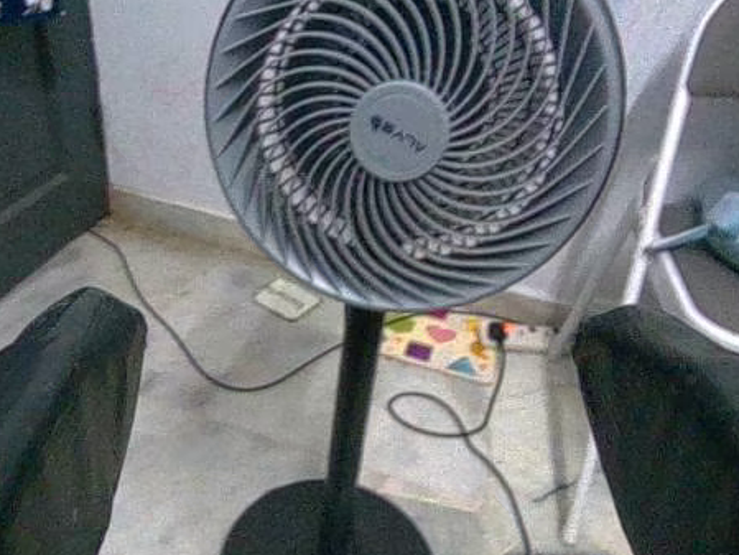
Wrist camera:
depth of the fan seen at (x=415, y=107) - 16 in
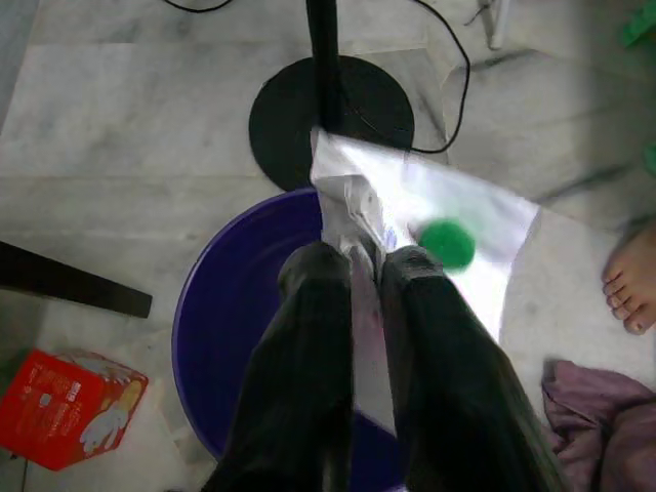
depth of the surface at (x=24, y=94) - 31 in
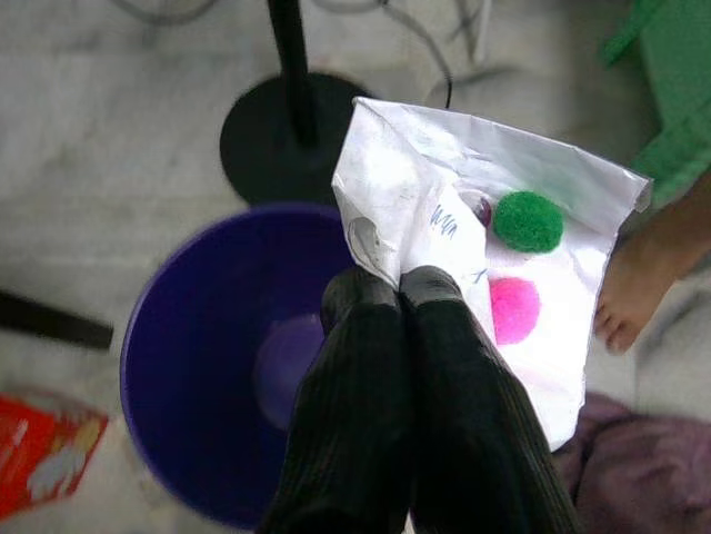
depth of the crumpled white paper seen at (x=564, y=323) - 6 in
